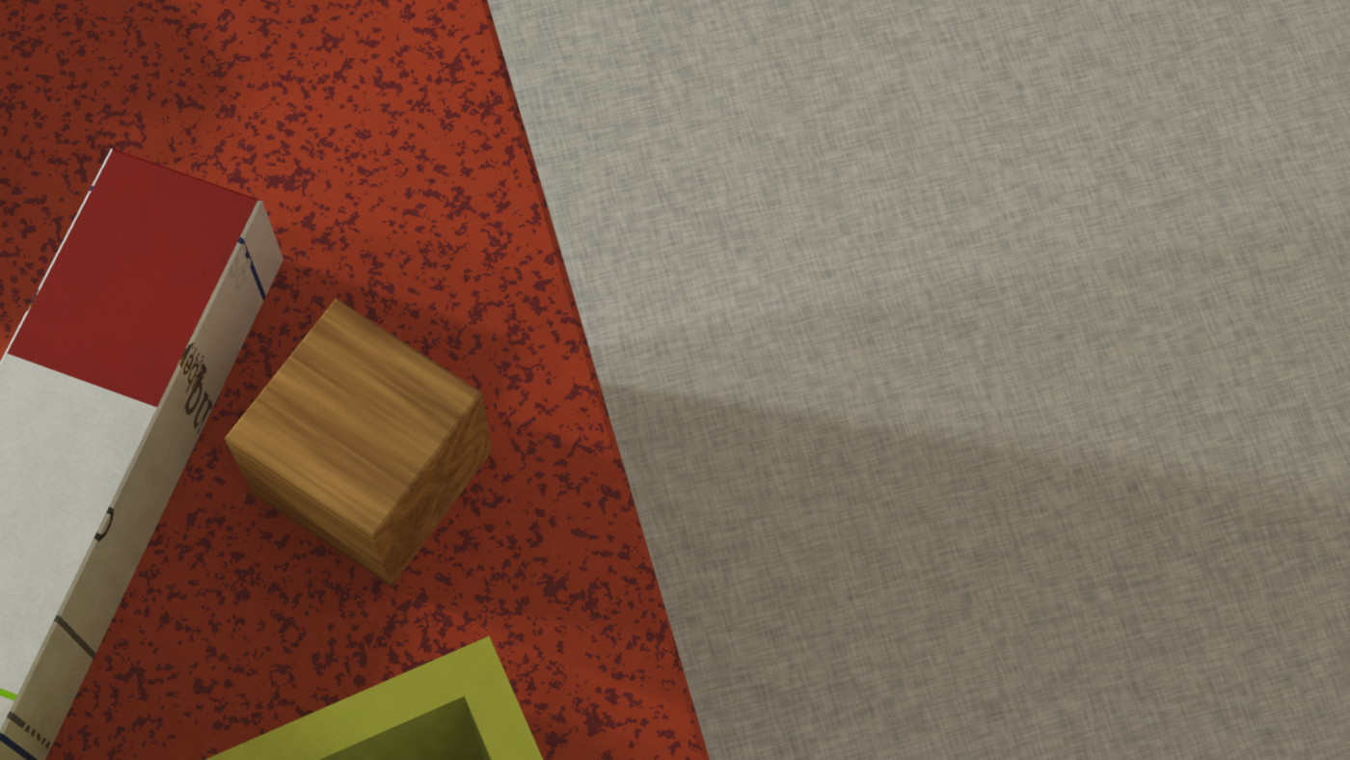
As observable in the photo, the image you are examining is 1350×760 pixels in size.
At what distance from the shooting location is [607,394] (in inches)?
59.78

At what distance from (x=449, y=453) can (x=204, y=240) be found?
0.276 feet

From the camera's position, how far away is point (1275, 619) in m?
1.471

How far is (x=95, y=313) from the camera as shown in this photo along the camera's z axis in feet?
1.727

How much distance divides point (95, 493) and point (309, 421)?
2.13 inches

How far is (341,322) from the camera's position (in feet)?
1.706

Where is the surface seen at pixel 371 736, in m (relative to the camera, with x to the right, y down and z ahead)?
(-0.065, 0.076, 0.453)

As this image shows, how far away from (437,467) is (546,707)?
68 mm

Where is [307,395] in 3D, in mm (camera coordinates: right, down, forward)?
(-89, 4, 513)

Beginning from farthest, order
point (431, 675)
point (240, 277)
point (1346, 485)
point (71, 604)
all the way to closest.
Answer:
point (1346, 485), point (240, 277), point (71, 604), point (431, 675)

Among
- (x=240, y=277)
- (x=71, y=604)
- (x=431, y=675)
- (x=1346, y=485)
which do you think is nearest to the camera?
(x=431, y=675)

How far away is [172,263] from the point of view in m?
0.532

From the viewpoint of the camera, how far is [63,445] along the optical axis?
0.514 metres

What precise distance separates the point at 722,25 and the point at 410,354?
1.148 meters

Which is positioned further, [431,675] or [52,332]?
[52,332]

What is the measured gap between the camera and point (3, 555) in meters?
0.503

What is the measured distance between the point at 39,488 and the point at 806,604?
3.267ft

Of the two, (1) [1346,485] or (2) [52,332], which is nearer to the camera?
(2) [52,332]

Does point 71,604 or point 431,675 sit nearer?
point 431,675

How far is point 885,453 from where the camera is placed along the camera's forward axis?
1.508 metres

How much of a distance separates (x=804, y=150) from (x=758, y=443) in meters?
0.237

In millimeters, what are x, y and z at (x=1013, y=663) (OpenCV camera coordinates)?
(233, 195, 1455)

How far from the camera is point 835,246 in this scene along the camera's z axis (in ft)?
5.135
